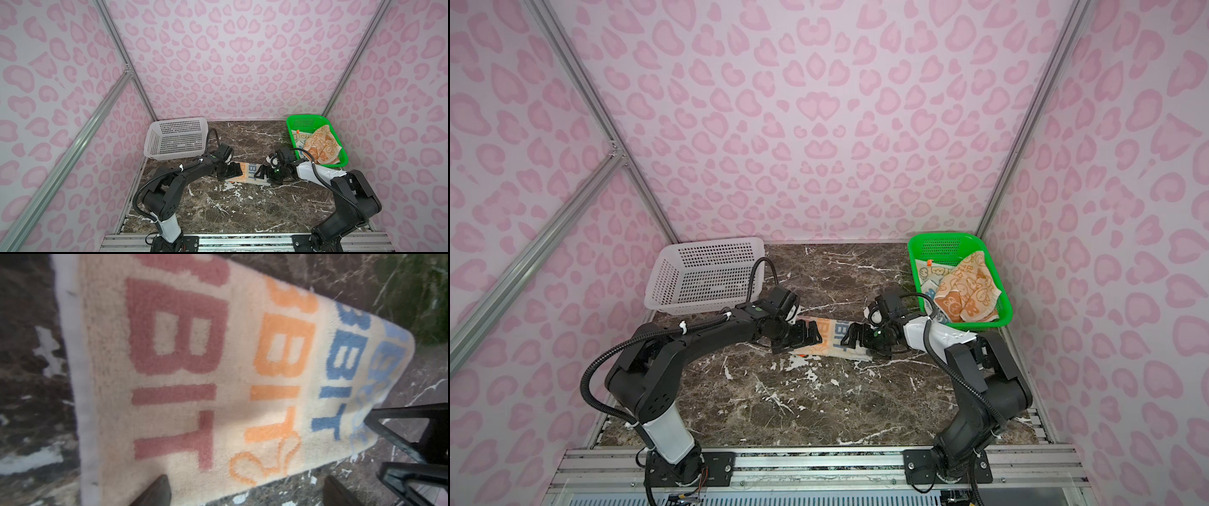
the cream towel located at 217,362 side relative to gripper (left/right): left
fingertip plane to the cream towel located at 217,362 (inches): 1.3
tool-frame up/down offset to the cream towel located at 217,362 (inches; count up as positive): 2.1
